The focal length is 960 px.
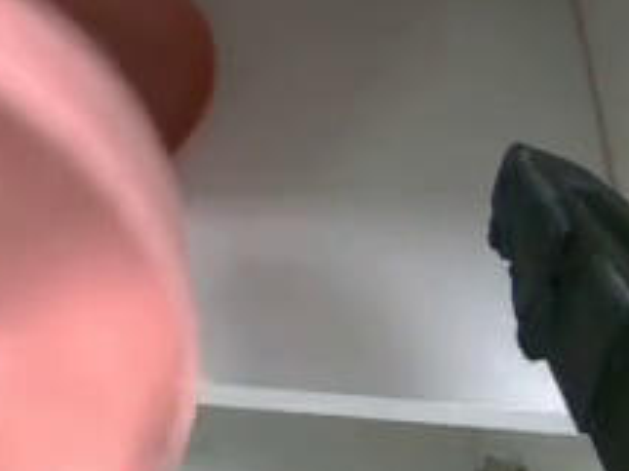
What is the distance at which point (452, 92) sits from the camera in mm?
388

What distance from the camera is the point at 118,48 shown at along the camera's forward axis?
1.276ft

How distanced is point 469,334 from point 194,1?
0.605 ft

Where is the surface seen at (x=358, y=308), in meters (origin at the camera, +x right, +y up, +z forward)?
(0.013, -0.025, 0.346)

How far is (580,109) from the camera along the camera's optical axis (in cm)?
38.5

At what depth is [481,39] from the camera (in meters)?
0.40

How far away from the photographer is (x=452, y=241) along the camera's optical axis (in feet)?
1.17

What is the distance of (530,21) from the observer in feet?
1.32

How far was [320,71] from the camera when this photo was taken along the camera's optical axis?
1.295ft

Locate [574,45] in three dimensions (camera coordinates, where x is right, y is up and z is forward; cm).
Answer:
(9.6, 7.3, 39.8)

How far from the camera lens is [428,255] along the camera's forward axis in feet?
1.16

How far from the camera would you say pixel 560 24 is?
1.321ft

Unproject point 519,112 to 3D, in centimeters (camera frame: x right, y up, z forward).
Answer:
(7.3, 4.6, 38.3)
